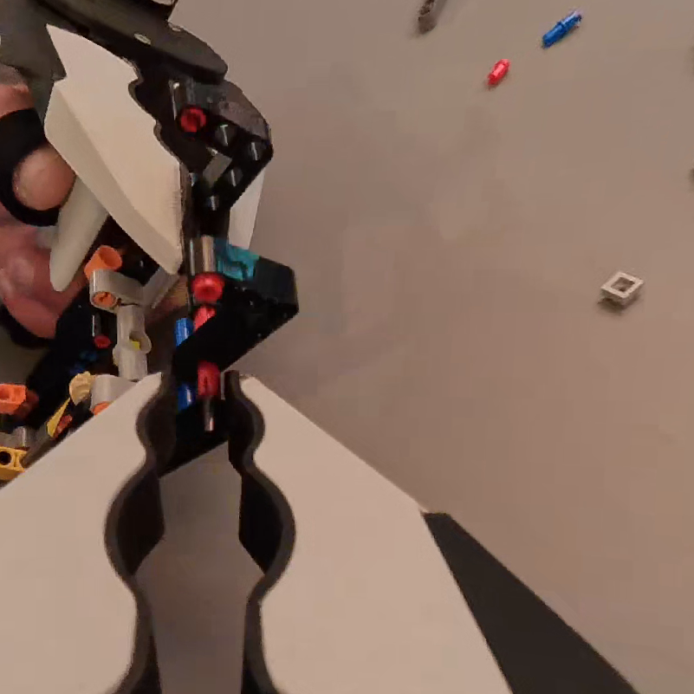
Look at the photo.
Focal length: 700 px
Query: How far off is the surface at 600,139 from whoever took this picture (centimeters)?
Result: Maybe 28.9 centimeters.
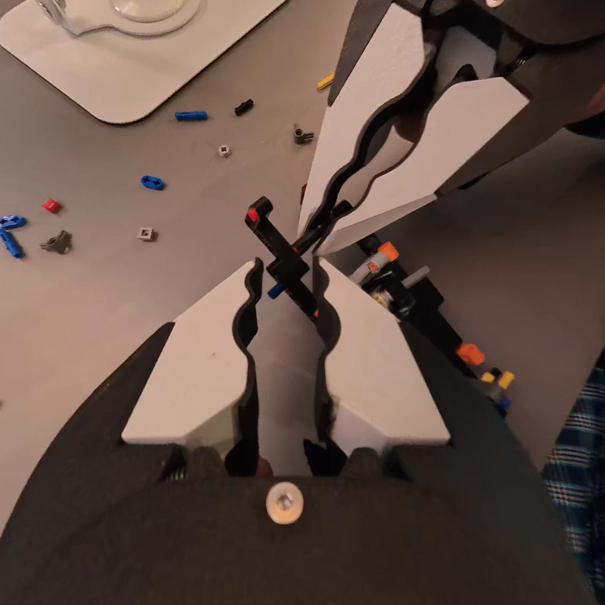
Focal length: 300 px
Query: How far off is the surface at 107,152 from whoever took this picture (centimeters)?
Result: Maybe 21.3 centimeters.
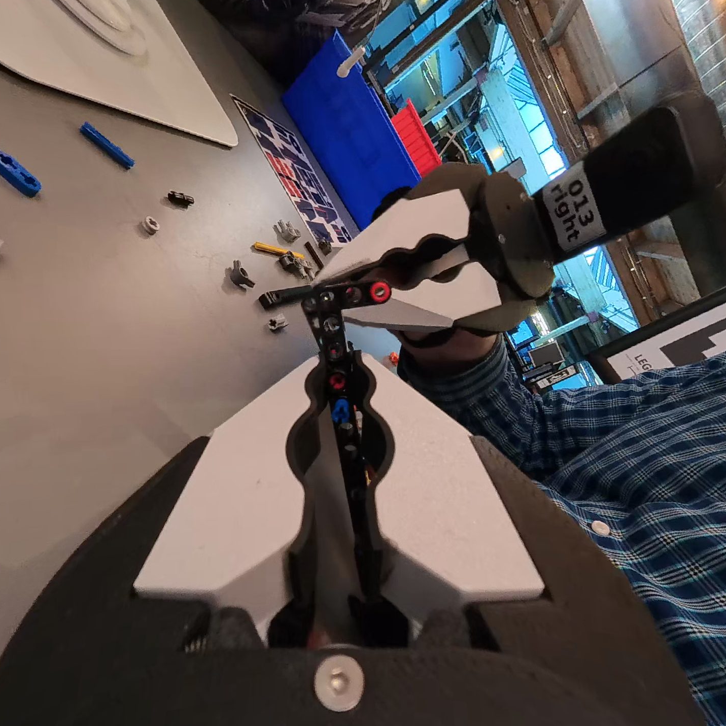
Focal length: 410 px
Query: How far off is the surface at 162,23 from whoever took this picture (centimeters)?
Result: Maybe 33.0 centimeters.
